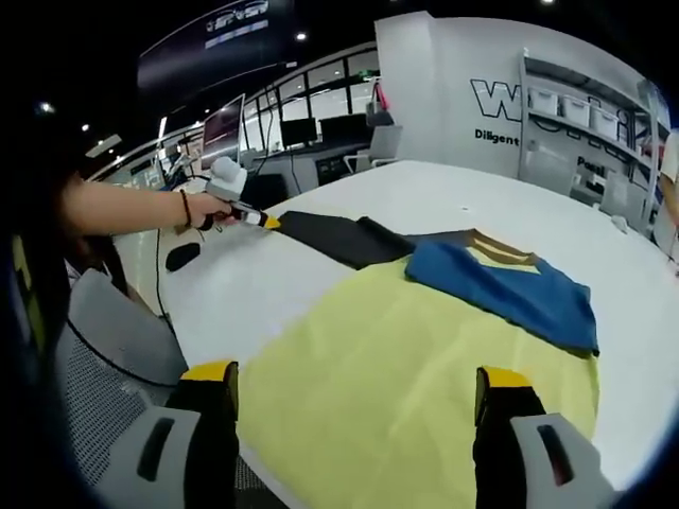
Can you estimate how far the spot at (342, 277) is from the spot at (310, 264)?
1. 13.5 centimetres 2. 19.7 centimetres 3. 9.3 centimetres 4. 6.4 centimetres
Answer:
4.
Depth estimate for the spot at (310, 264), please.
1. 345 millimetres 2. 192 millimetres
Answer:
1.
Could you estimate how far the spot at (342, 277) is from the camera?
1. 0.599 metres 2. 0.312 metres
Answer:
2.
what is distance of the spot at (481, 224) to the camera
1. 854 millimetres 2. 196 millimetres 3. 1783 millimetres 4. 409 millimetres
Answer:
4.
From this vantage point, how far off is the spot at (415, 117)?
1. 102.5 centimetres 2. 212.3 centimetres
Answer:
2.
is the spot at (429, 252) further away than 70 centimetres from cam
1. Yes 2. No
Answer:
2.
